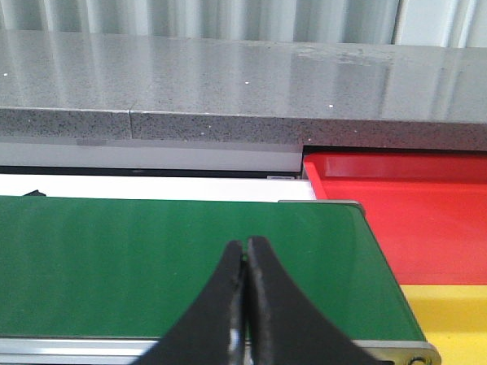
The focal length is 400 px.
Q1. The red tray located at <436, 206>: nearer than 0.21m to the end effector's fingertips? Write 1 for yes and 0 for no.
A1. 0

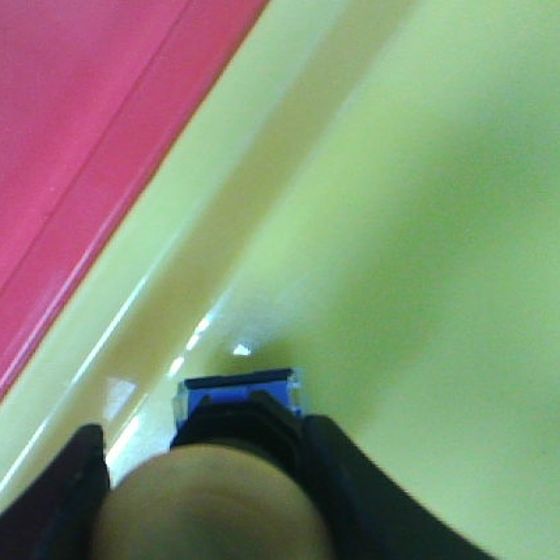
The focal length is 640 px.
Q2. The yellow plastic tray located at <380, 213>: nearer than 0.1m to the end effector's fingertips? Write 1 for yes and 0 for no.
A2. 1

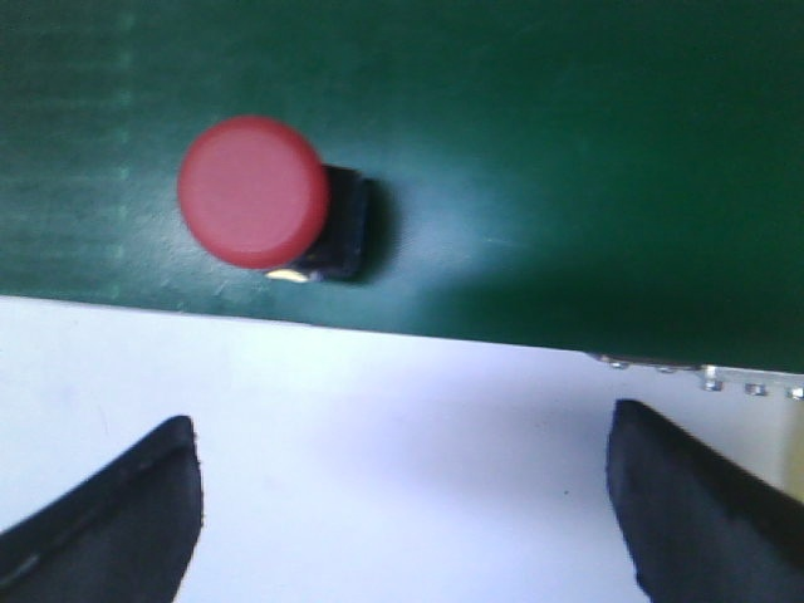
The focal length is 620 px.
Q3. The red button: nearer than 0.06m to the end effector's fingertips? Write 1 for yes and 0 for no.
A3. 0

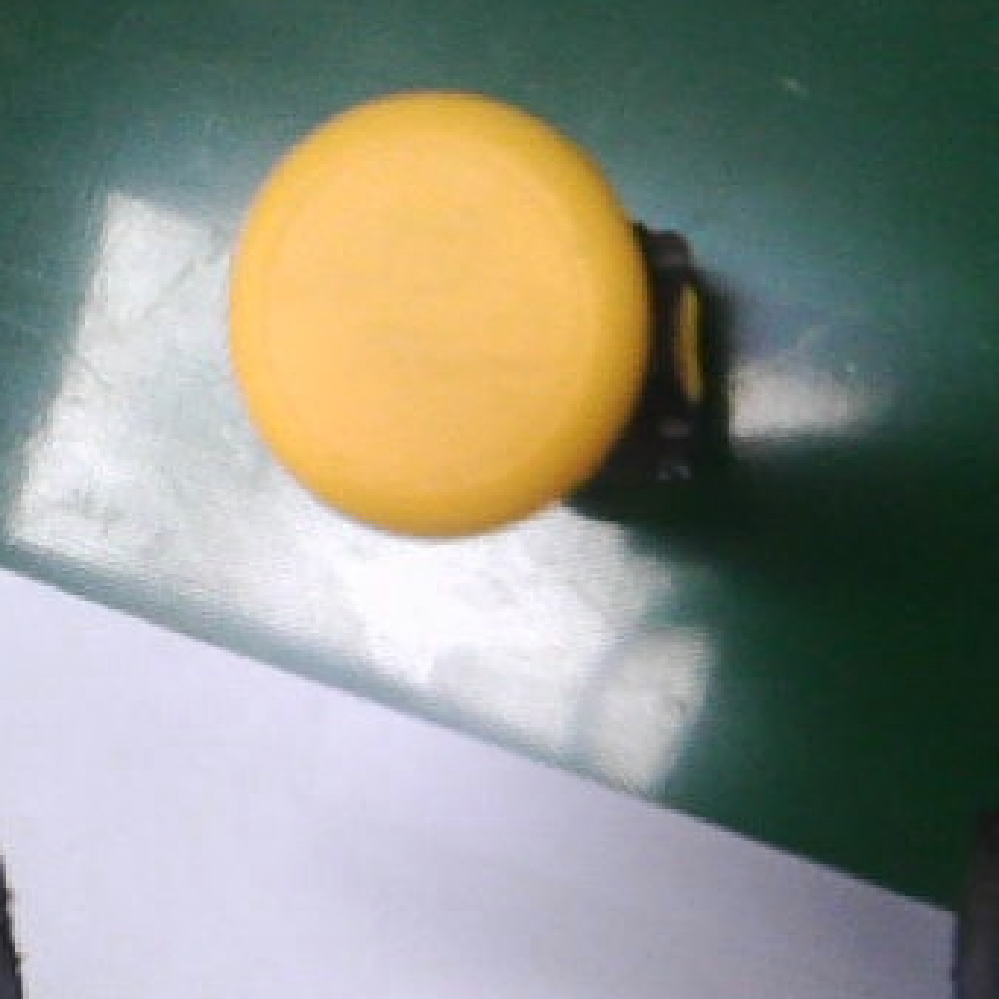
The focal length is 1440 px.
Q4. The yellow button: nearer than 0.04m to the end effector's fingertips? Write 1 for yes and 0 for no.
A4. 0

